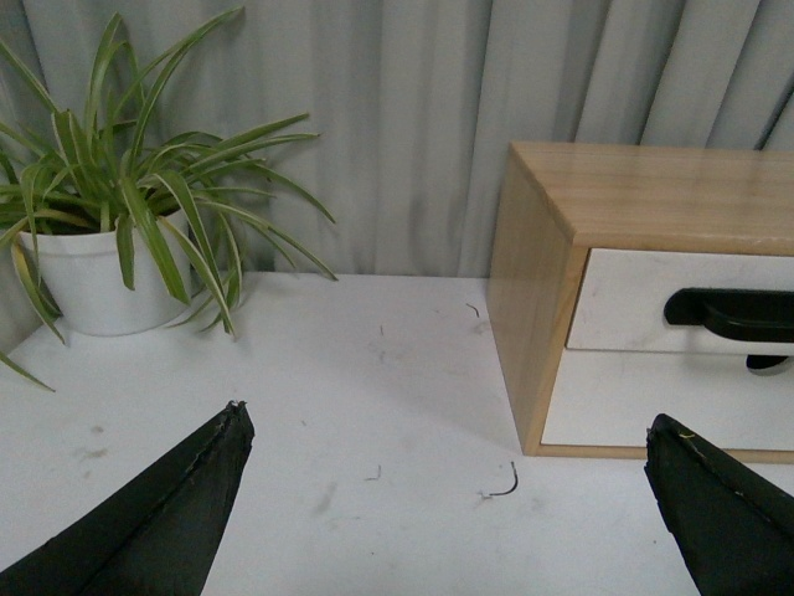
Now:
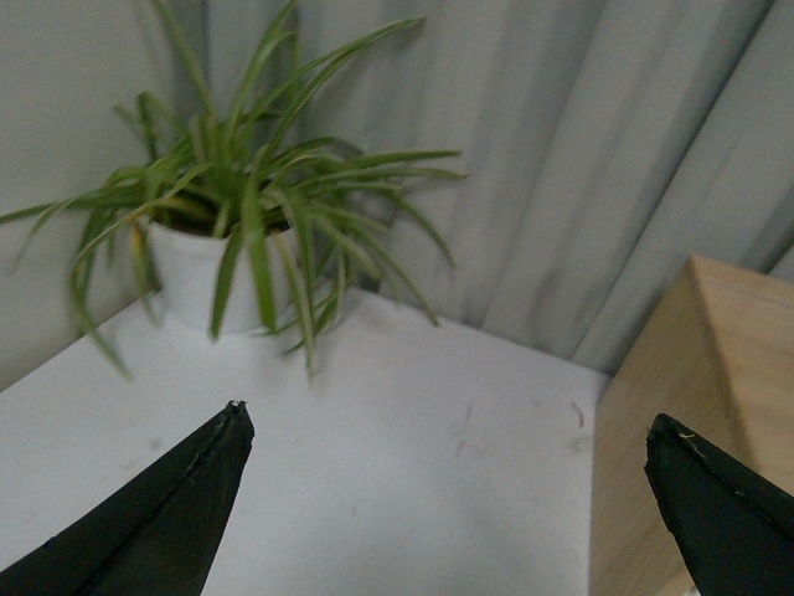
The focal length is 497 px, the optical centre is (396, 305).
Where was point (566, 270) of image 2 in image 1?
[426, 194]
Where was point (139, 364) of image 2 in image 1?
[58, 377]
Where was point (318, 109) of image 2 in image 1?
[169, 109]
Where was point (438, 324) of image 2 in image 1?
[336, 279]
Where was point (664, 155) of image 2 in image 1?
[468, 74]
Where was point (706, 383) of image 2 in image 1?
[537, 206]
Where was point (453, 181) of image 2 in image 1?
[310, 143]
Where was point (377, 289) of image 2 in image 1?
[273, 267]
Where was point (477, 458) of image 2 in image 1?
[399, 360]
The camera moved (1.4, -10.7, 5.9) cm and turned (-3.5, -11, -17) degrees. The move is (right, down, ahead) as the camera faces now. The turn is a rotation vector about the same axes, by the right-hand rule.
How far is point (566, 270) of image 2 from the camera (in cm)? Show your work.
In image 1: (426, 194)
Lens distortion: small
With the camera's turn undone = (426, 194) rotated by (3.5, 11, 17) degrees = (562, 186)
Shift in y = 186 − 270 = -84 px
Pixels from centre = 186 − 305 = -119 px
Depth = (focal length × move down − pixels from centre × move ahead) / shift = (497 × (-10.7) − (-119) × 5.9) / (-84) = (-5317.9 − (-702.1)) / (-84) = -4615.8 / (-84) = 55.0 cm
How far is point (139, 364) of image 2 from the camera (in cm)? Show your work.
In image 1: (58, 377)
Lens distortion: small
With the camera's turn undone = (58, 377) rotated by (3.5, 11, 17) degrees = (181, 263)
Shift in y = 263 − 364 = -101 px
Pixels from centre = 263 − 305 = -42 px
Depth = (focal length × move down − pixels from centre × move ahead) / shift = (497 × (-10.7) − (-42) × 5.9) / (-101) = (-5317.9 − (-247.8)) / (-101) = -5070.1 / (-101) = 50.2 cm
